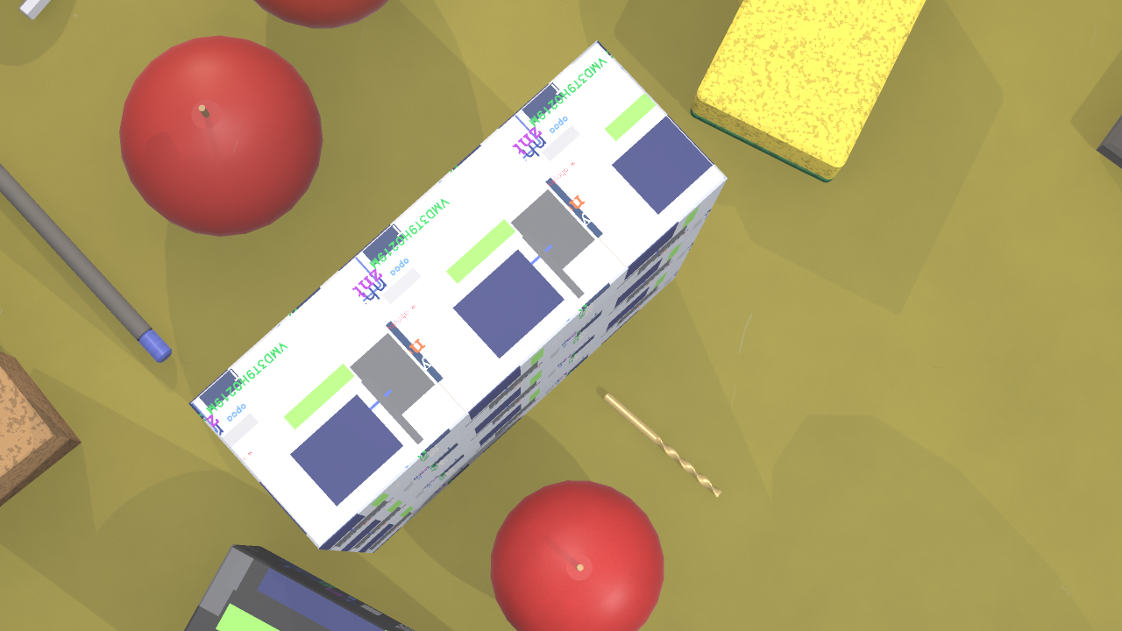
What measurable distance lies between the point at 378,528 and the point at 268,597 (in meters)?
0.051

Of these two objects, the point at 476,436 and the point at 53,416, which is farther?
the point at 53,416

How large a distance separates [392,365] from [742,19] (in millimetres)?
274

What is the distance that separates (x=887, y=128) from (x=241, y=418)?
35.2 centimetres

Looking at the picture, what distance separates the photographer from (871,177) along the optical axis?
2.637 ft

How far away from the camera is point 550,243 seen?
585mm

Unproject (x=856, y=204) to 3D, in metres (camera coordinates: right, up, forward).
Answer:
(0.127, 0.048, 0.802)

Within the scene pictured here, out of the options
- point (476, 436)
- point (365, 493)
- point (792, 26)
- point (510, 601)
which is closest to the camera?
point (365, 493)

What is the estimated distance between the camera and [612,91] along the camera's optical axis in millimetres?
592

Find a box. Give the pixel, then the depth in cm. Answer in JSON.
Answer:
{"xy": [466, 308], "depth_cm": 58.2}

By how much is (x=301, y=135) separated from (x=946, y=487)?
306 mm

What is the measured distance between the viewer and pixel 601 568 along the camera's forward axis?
71.6 centimetres

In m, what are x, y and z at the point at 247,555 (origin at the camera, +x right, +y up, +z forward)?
(-0.118, -0.090, 0.699)

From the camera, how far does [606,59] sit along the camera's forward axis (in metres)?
0.593

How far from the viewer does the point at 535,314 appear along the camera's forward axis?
22.91 inches

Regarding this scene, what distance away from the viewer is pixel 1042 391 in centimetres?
79.3

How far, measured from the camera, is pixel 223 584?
0.698m

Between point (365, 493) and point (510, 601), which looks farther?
point (510, 601)
